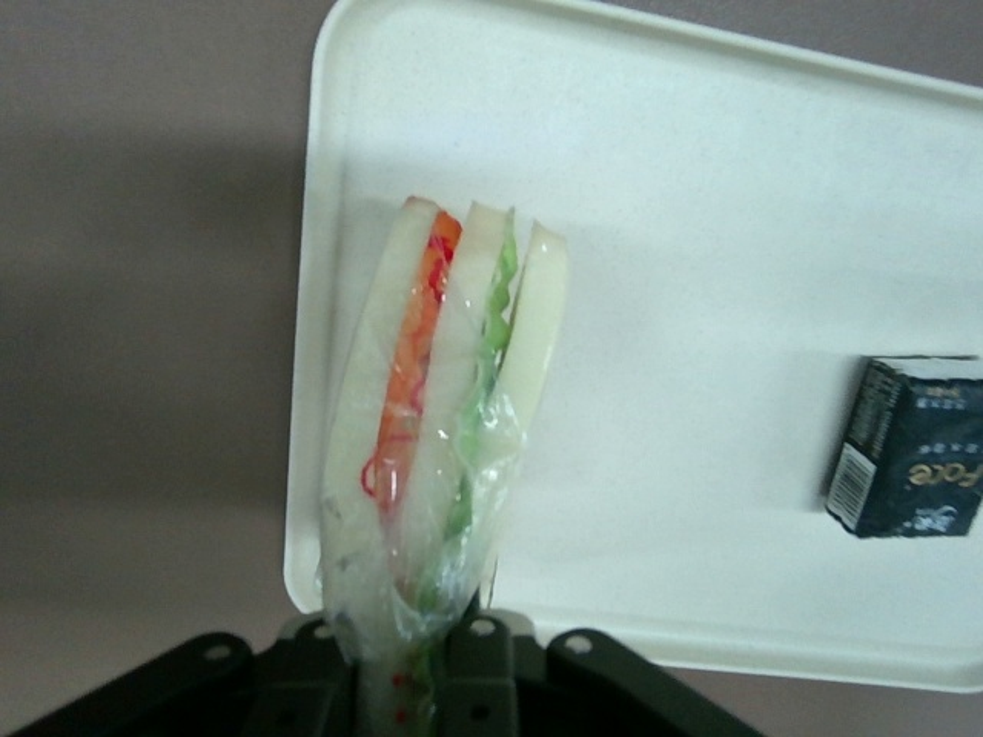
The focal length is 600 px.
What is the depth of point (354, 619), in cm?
11.4
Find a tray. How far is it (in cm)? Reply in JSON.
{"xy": [691, 231], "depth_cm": 22.4}
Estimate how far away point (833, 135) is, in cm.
21.4
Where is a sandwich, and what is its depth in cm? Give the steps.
Location: (446, 384)
Edges: (329, 441), (507, 491)
Apparent size = √((507 - 329)² + (491 - 441)²) = 185 px
True size ≈ 4.1 cm
Distance = focal length × true size / apparent size = 600 × 4.1 / 185 = 13.3 cm
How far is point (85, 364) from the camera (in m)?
0.232
